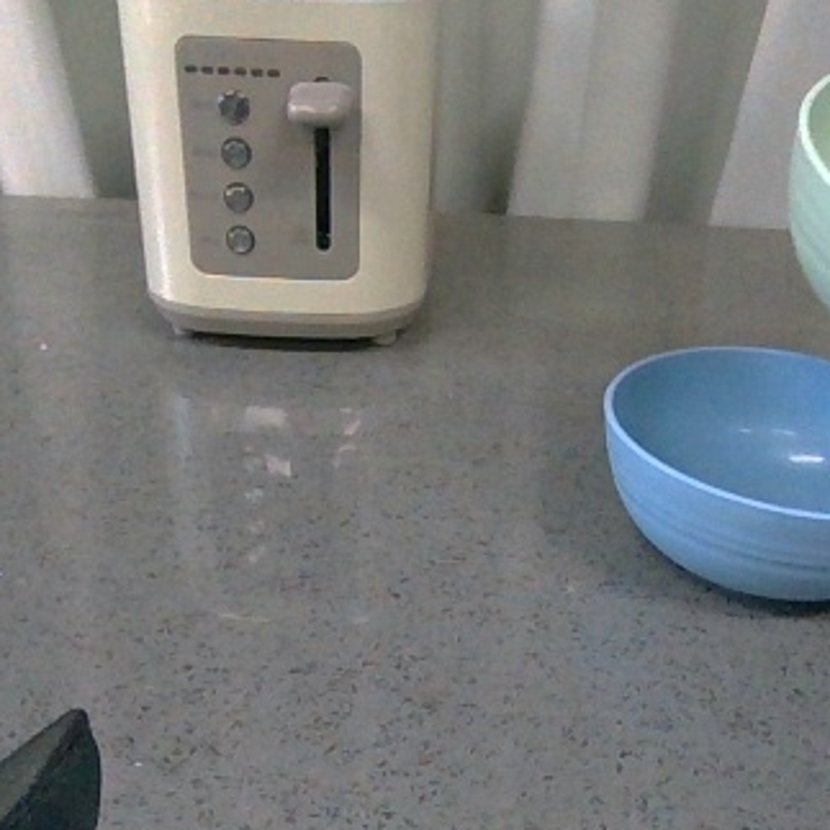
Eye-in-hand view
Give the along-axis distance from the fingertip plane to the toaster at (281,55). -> Approx. 43.6 cm.
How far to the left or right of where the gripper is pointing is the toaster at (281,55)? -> My estimate is 7.2 cm to the left.
